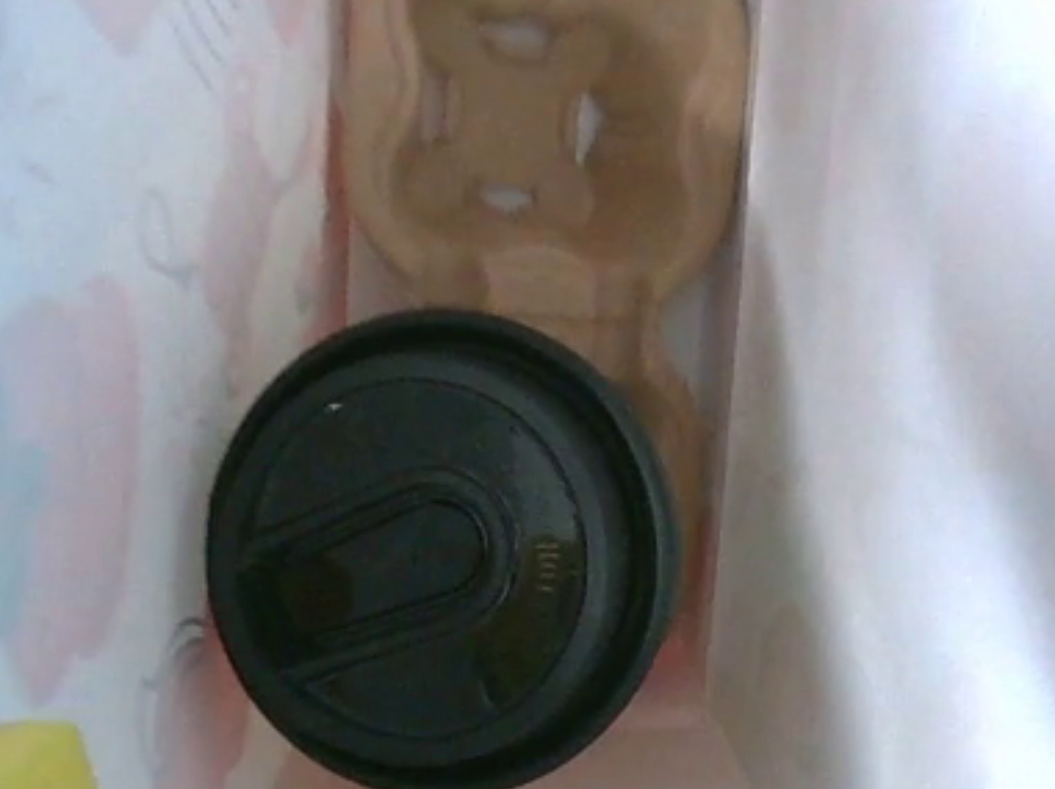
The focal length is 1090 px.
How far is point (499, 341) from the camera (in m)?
0.19
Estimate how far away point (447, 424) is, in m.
0.19
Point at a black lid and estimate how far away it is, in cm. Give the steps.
Location: (444, 552)
Endpoints: (273, 385), (610, 722)
Size in the image = sqrt((610 - 273)**2 + (722 - 385)**2) = 477 px
Actual size ~ 8.2 cm
Depth = focal length * actual size / size in the image = 1090 * 8.2 / 477 = 18.7 cm
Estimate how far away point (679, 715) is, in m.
0.28
